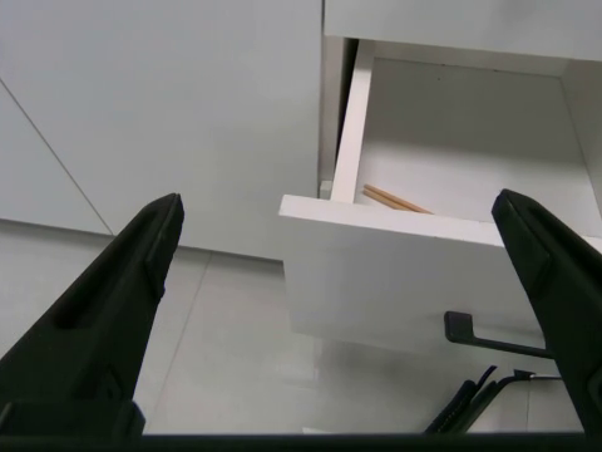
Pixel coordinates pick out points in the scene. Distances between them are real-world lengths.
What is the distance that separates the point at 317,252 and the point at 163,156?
0.34 m

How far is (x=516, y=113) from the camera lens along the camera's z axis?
558 millimetres

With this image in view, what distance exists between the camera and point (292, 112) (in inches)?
17.26

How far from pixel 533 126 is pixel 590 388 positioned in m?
0.56

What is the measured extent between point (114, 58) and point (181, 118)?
0.288 feet

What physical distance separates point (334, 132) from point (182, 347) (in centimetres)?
47.6

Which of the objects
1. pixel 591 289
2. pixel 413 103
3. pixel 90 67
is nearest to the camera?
pixel 591 289

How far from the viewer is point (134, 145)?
0.52 meters

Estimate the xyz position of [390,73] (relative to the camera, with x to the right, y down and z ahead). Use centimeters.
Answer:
(13.4, -22.9, 61.3)

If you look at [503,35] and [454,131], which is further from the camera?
[454,131]

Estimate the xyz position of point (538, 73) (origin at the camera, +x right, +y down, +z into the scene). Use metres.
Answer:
(0.354, -0.227, 0.597)

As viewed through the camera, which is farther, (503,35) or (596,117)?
(596,117)

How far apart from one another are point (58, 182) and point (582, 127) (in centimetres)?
73.9

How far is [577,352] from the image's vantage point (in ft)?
0.29

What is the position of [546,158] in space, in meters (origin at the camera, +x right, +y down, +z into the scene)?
(0.314, -0.086, 0.514)

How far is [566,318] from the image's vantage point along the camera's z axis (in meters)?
0.09

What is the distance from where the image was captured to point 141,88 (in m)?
0.45

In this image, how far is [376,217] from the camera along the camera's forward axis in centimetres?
23.0

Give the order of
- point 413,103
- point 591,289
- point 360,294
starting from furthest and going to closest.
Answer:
point 413,103 > point 360,294 > point 591,289

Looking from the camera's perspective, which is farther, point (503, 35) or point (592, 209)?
point (592, 209)

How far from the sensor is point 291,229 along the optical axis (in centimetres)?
24.4

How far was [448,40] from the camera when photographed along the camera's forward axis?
348mm

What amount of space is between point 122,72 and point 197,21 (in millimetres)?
115
